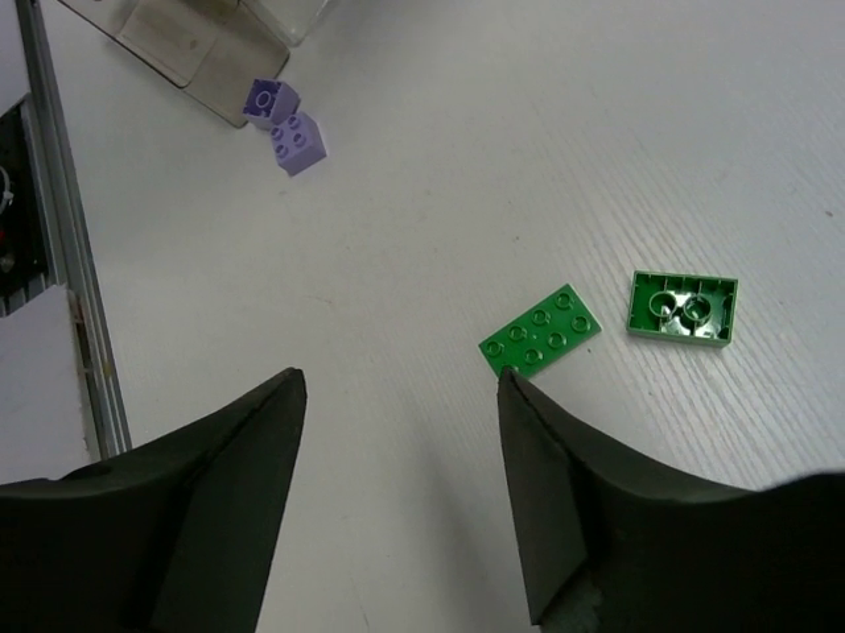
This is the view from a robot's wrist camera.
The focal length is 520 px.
If only the left half of the picture were blacked out, would the green lego seen at (559, 323) be mostly blacked out too?
(a) yes
(b) no
(b) no
Pushing the green lego seen at (559, 323) from its right side in the image, would it travel toward the edge or the middle of the photo?
(a) the edge
(b) the middle
(b) the middle
If the photo were a map with north at the top, would the green lego seen at (559, 323) be north of the light purple brick seen at (297, 141)?
(a) yes
(b) no
(b) no
If paint floods the photo upward from the bottom, does the light purple brick seen at (297, 141) stay clear of it longer than the green lego seen at (559, 323)?
(a) yes
(b) no
(a) yes
